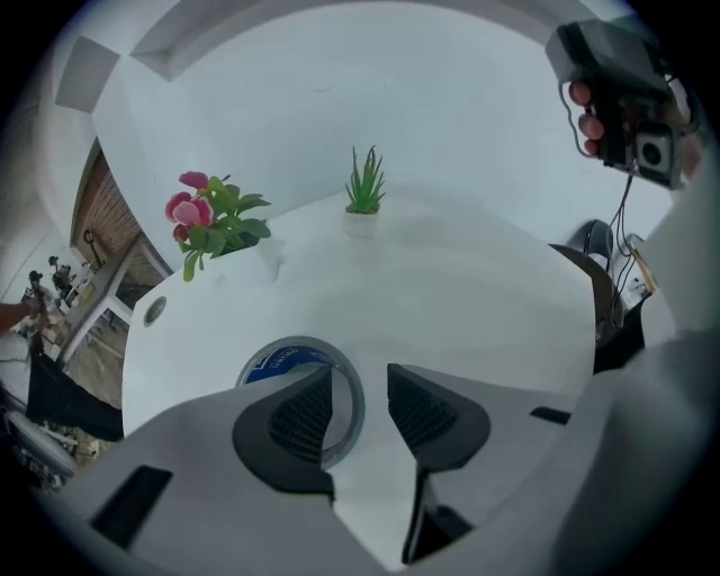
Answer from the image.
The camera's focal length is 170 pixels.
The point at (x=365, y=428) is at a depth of 4.5 inches.
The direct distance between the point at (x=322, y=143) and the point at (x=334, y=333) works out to 22.3 inches.
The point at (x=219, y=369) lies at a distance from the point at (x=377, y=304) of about 7.6 inches.
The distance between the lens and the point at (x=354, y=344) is 6.3 inches.
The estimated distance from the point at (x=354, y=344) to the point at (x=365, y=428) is 2.9 inches.
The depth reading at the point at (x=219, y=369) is 5.7 inches.
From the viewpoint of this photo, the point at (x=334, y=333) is 6.7 inches away.
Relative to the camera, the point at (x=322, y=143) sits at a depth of 17.0 inches.
